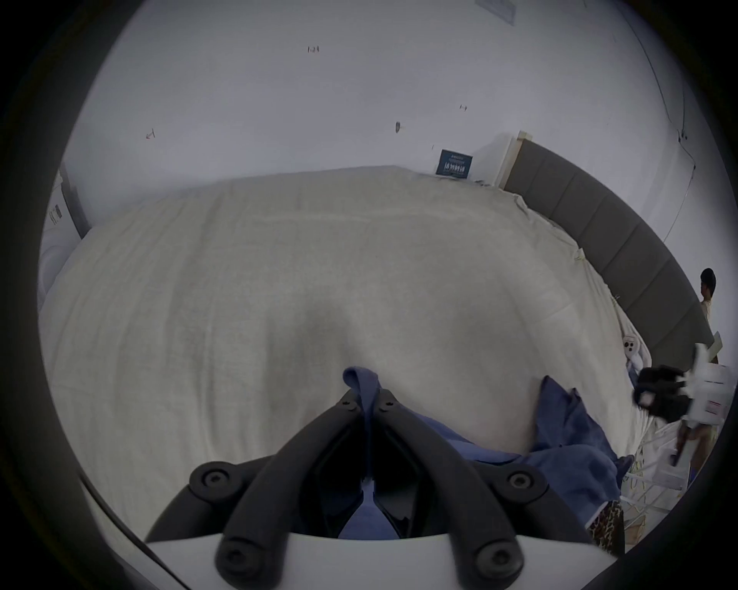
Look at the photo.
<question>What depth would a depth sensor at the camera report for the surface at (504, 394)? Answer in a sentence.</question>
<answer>The camera is 244 millimeters from the surface at (504, 394).</answer>
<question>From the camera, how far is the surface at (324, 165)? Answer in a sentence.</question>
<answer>It's about 731 millimeters away.</answer>
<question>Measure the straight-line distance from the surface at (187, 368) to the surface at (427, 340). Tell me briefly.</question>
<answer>Around 321 millimeters.</answer>
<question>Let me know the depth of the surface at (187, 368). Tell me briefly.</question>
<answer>202 millimeters, roughly.</answer>
